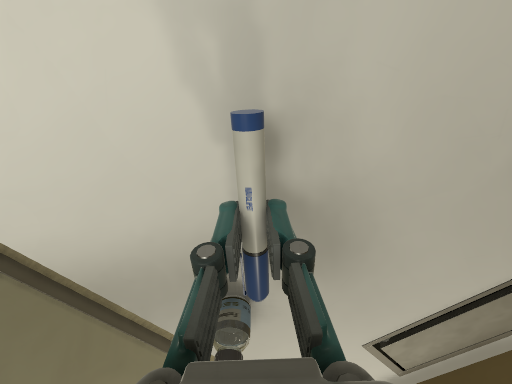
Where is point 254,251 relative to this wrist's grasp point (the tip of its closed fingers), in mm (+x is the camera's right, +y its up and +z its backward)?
(0, -16, -8)

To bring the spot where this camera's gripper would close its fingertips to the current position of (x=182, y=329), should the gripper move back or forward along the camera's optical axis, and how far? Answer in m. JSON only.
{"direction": "back", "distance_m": 0.065}

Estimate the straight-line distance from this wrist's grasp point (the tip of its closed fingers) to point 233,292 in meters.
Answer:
0.16

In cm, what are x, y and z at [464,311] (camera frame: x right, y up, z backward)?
(26.2, -15.0, -27.8)

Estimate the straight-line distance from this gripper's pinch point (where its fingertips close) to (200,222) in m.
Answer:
0.09

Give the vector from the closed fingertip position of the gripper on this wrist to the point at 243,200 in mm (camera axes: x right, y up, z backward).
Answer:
(-6, 18, 8)

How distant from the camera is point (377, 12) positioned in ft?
0.46

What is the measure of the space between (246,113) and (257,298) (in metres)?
0.13

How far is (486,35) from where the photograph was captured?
0.14m

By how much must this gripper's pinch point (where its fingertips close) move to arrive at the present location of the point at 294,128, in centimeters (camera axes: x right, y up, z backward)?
(3.1, 7.2, -3.7)

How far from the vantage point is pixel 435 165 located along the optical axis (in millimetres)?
187

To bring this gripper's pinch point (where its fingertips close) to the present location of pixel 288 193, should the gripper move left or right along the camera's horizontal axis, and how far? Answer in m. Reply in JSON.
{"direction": "right", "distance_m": 0.030}

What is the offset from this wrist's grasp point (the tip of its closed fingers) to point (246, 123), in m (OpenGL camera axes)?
(-0.003, 0.055, 0.029)

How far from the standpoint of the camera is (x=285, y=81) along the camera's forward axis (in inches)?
6.15

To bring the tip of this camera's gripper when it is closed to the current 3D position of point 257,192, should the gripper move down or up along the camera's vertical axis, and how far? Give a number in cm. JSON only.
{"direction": "up", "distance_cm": 2.2}

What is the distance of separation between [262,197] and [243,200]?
0.44 inches

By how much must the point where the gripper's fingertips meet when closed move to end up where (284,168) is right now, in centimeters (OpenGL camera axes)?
(2.5, 4.2, -5.2)

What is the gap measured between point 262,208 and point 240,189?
18mm

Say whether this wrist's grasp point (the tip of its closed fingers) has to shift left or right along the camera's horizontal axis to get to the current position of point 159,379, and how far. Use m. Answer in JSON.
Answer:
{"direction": "left", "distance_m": 0.024}

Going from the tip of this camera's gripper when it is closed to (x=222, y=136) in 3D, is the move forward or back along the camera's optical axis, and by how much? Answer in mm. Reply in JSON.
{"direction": "forward", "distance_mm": 39}
